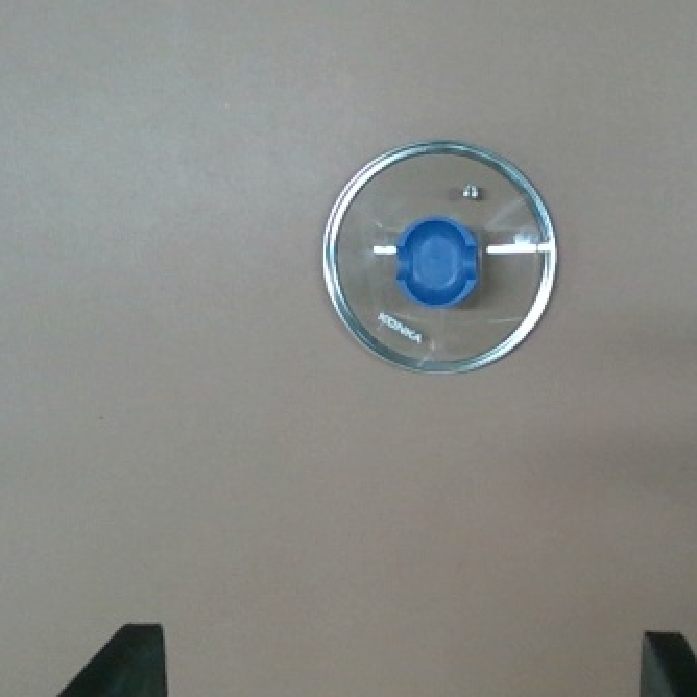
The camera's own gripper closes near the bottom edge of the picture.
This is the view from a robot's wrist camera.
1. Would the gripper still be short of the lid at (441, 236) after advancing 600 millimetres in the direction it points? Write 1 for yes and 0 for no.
0
